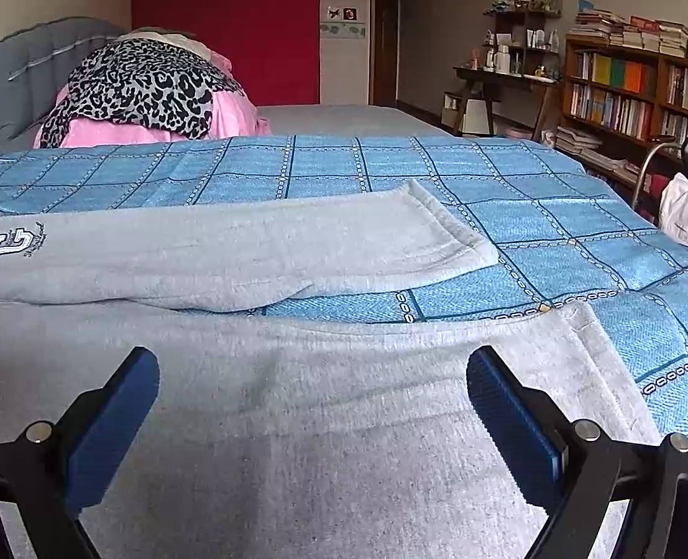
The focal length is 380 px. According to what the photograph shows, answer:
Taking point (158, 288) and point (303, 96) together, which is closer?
point (158, 288)

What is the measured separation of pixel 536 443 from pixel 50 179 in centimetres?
80.9

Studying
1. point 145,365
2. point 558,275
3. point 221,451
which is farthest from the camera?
point 558,275

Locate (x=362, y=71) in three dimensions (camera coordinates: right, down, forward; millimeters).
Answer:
(225, -2151, 3563)

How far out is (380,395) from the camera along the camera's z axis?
21.3 cm

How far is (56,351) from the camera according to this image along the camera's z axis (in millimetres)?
217

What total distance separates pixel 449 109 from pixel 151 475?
3.93m

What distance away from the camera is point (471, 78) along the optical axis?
9.684 feet

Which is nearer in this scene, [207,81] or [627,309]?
[627,309]

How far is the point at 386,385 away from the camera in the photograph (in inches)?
8.71

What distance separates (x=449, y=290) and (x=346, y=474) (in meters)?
0.22

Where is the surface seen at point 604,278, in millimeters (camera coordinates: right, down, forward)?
(294, 6, 358)

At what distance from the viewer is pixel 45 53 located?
107.1cm

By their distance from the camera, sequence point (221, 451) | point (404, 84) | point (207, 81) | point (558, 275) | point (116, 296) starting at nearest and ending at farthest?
point (221, 451) → point (116, 296) → point (558, 275) → point (207, 81) → point (404, 84)

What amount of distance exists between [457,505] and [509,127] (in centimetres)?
337.4

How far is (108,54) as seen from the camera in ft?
3.68

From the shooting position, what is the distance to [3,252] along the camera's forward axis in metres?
0.33

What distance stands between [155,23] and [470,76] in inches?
116.59

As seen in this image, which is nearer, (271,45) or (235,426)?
(235,426)

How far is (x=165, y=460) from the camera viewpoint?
0.547 ft

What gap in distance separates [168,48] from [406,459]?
164.3 centimetres

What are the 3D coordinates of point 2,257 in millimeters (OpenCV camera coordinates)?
(-410, -15, 324)

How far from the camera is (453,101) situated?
138.04 inches
